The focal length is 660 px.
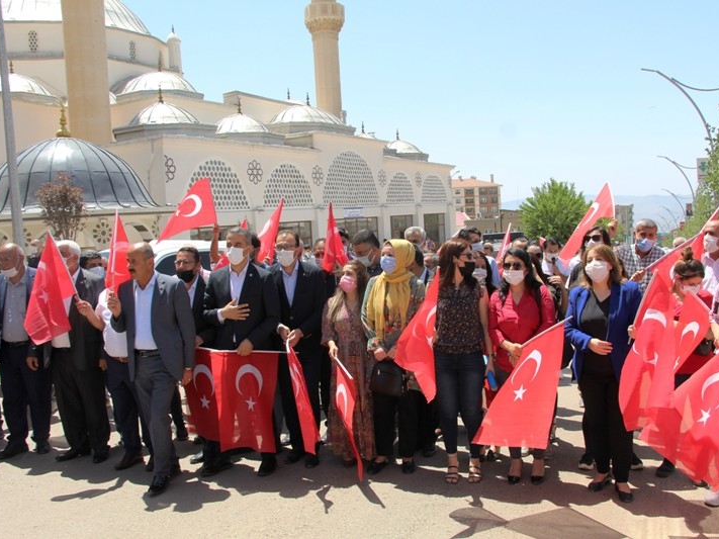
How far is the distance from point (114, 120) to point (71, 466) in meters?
32.8

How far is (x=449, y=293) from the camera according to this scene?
16.6 ft

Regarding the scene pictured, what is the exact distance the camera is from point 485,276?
6.89 metres

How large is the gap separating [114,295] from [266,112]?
42.5m

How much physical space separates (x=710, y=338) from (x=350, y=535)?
120 inches

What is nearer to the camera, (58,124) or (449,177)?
(58,124)

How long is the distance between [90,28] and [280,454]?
2629cm

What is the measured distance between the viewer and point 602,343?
4.46m

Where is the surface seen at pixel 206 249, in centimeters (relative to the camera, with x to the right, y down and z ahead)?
(-220, -29, 959)

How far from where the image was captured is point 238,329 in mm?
5547

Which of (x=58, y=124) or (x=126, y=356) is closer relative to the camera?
(x=126, y=356)

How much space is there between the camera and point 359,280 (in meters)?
5.55

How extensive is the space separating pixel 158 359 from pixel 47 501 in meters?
1.33

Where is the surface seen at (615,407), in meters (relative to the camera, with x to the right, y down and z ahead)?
(1.79, 0.96, 4.58)

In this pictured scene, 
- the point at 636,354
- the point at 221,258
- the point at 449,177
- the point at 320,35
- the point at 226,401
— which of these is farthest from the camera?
the point at 449,177

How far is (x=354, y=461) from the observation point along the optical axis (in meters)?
5.51

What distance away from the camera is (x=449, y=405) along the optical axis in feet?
16.6

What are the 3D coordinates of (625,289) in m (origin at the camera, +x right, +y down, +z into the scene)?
(1.86, 0.14, 4.58)

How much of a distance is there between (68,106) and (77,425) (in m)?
26.3

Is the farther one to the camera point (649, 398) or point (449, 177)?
point (449, 177)

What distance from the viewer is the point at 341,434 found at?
5525 mm

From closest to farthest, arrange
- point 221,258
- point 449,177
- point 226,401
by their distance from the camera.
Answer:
point 226,401 < point 221,258 < point 449,177

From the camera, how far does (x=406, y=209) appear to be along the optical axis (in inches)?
1919
